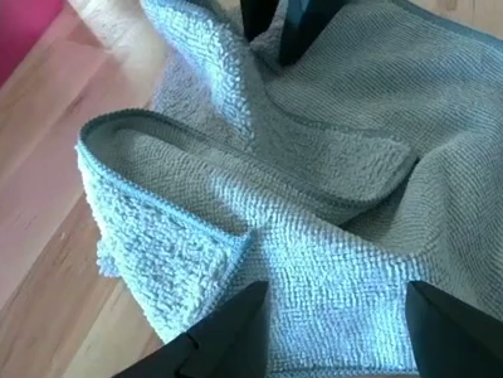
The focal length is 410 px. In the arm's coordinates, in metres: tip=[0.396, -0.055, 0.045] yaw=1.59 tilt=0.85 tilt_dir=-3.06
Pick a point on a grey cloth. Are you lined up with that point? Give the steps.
Grey cloth: pixel (350, 174)
Spot straight below the gripper: (344, 334)
Offset right in the picture ≈ 0.005 m
Offset up in the picture ≈ 0.073 m
Picture right, in the arm's axes = (cos(yaw), sin(yaw)) = (cos(1.59), sin(1.59)) = (-0.019, 1.000)
Picture up, in the arm's axes = (-sin(yaw), cos(yaw)) = (-1.000, -0.019)
Move = offset right × picture right + offset up × picture up = 0.005 × (-0.019, 1.000) + 0.073 × (-1.000, -0.019) = (-0.073, 0.004) m
New position = tip + move = (0.396, -0.055) + (-0.073, 0.004) = (0.323, -0.051) m
Length of the move = √((-0.073)² + 0.004²) = 0.073 m
Lined up (within 0.02 m)? 0.073 ≥ 0.02, so no
